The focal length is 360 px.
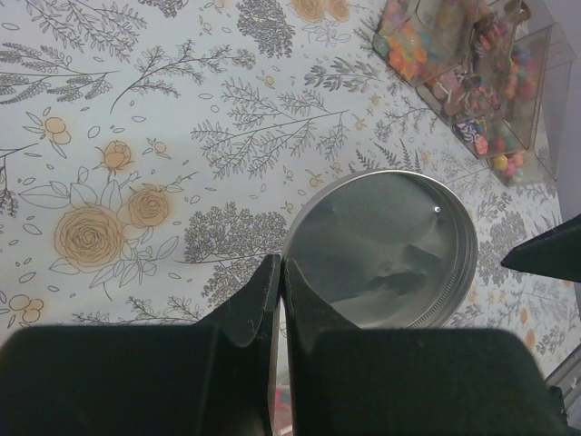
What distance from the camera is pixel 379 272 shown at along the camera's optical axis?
158 mm

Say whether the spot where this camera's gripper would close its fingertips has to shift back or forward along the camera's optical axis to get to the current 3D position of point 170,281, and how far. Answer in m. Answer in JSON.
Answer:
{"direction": "forward", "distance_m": 0.098}

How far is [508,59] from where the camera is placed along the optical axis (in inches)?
20.76

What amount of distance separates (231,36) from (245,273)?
193 millimetres

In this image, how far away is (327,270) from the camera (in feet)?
0.497

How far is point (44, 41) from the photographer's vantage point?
21.9cm

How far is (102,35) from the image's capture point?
0.237m

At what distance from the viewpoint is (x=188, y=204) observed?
0.259 metres

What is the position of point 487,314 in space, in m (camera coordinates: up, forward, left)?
(-0.122, 0.463, -0.267)

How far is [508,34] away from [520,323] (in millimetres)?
426

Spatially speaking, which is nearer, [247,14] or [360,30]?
[247,14]

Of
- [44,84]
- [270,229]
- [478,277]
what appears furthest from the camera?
[478,277]

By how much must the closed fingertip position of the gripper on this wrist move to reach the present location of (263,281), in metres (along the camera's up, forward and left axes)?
(-0.001, -0.037, 0.005)

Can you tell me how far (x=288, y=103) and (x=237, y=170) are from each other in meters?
0.083

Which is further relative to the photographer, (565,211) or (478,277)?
(565,211)

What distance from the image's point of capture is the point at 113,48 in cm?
24.0

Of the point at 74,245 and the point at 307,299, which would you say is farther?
the point at 74,245

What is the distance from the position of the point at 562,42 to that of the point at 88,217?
69.4 cm

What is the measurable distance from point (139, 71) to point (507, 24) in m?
0.544

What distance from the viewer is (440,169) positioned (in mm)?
434

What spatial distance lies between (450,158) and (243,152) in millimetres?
293

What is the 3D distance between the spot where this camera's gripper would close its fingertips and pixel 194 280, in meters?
0.127

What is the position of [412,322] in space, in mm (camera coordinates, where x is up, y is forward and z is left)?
(-47, 166, -60)

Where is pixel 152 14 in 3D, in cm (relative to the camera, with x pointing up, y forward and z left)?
(15.1, 25.7, 9.5)

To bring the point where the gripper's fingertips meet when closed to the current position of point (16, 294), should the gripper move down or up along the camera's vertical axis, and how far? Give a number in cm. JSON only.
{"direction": "down", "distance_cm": 2.4}

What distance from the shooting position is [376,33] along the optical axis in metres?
0.389

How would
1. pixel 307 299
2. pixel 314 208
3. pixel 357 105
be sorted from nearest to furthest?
1. pixel 307 299
2. pixel 314 208
3. pixel 357 105
